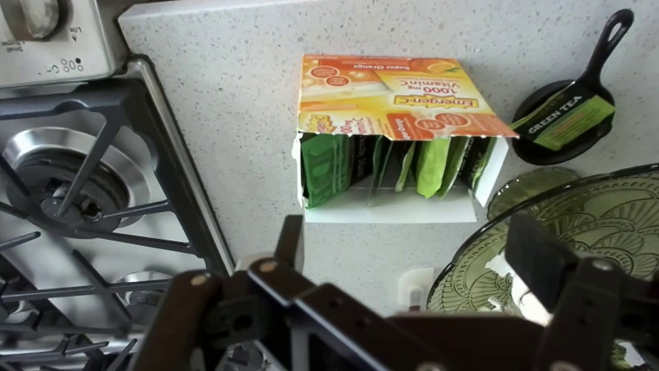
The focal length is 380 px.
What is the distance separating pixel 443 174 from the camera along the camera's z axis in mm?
281

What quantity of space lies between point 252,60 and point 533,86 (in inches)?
10.34

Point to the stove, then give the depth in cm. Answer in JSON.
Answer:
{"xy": [154, 206], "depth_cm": 38.5}

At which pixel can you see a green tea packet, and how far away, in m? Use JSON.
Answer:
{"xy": [571, 116], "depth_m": 0.349}

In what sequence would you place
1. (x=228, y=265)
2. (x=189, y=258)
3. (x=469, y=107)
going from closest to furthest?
(x=469, y=107), (x=228, y=265), (x=189, y=258)

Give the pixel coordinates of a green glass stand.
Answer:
(607, 206)

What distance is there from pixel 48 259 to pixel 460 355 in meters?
0.552

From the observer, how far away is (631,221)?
325 mm

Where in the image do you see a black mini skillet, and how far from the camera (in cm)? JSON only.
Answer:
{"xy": [537, 152], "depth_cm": 38.7}

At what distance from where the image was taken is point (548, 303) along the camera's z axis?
0.131 m

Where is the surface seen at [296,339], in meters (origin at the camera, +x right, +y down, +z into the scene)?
(-0.009, 0.039, 0.096)

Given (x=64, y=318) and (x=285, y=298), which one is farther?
(x=64, y=318)

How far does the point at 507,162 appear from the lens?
16.15 inches

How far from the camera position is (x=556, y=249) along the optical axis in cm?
12.6

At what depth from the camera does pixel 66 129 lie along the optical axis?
0.397 meters

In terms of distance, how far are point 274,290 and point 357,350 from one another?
0.114 feet

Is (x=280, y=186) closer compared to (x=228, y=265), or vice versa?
(x=280, y=186)

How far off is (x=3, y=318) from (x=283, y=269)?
0.638 m

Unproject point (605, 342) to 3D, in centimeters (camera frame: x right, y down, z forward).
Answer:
(5.6, 3.2, 7.7)

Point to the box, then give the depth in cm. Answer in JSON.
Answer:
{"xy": [385, 95], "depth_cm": 27.5}

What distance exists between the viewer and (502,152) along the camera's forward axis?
0.820 ft

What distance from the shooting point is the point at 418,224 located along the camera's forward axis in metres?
0.480
